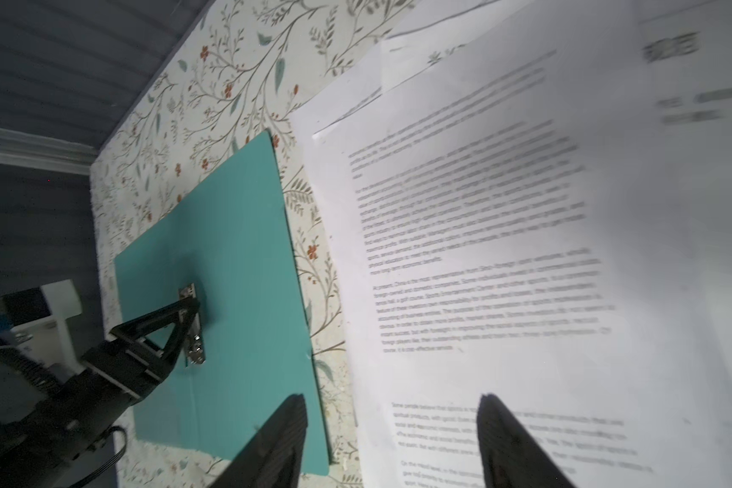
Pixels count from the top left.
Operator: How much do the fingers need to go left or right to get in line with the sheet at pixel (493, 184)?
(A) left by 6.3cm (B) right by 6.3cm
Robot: B
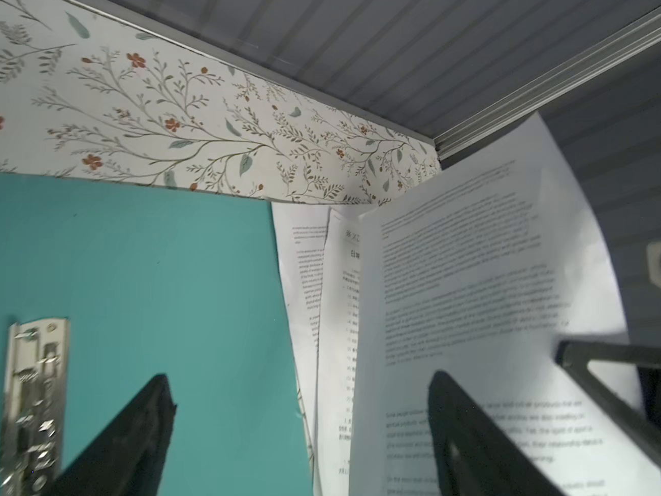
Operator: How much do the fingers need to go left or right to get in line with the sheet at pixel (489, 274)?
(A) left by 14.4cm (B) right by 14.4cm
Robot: B
